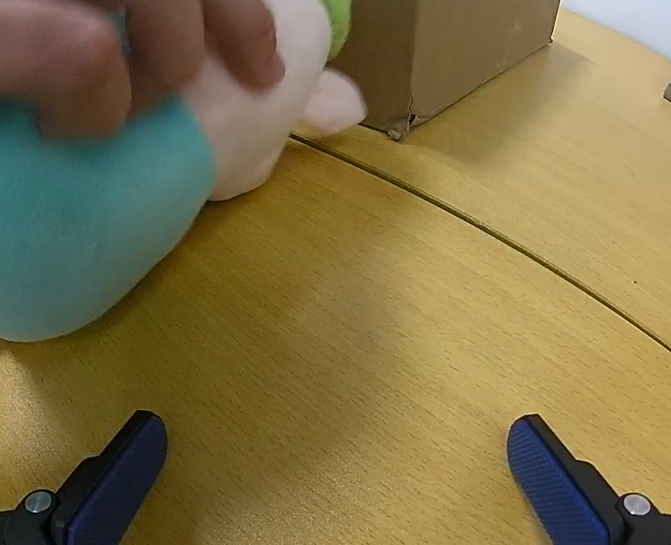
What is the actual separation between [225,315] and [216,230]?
44 mm

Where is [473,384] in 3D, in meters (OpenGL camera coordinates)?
(0.044, -0.036, -0.122)

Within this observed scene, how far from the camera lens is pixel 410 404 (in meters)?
0.118

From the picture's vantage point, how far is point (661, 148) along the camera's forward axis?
0.235 m

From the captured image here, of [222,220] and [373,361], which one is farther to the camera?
[222,220]

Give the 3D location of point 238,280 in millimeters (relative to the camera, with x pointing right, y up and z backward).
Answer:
(-36, -3, -149)

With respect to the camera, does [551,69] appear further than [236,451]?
Yes

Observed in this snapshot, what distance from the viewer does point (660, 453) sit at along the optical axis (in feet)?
0.326

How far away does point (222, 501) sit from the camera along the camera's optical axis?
0.323ft

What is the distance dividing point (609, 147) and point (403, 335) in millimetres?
215

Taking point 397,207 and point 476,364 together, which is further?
point 397,207

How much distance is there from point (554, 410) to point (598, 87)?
0.341m

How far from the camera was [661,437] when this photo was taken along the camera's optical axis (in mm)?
103

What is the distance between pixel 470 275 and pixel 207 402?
0.345ft

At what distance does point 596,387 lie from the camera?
118mm

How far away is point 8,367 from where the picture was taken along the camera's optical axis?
122mm

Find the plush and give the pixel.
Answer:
[68,196]

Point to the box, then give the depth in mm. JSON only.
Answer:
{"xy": [457, 37], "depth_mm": 190}

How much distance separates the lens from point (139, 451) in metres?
0.088
